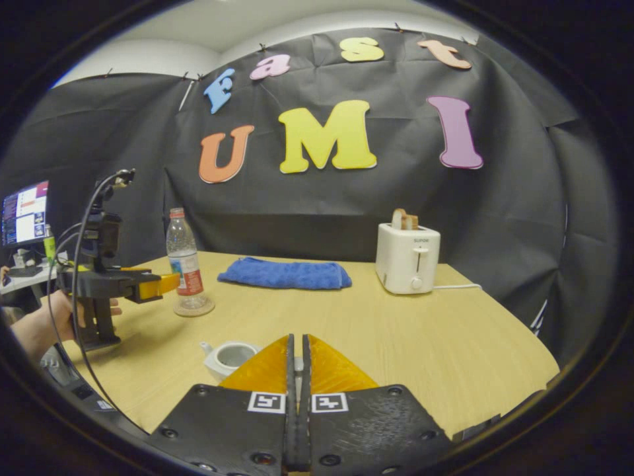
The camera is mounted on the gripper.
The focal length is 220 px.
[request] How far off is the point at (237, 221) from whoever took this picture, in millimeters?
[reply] About 802 mm from the camera.
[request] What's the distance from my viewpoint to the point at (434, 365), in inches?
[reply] Looks like 8.0 in.
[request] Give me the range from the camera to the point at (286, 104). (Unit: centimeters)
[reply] 68.9 cm from the camera.
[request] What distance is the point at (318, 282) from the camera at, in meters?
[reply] Looks like 0.503 m.
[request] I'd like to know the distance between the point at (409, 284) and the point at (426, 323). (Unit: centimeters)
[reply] Somewhere around 12.9 cm.
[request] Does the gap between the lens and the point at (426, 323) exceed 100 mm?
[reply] Yes
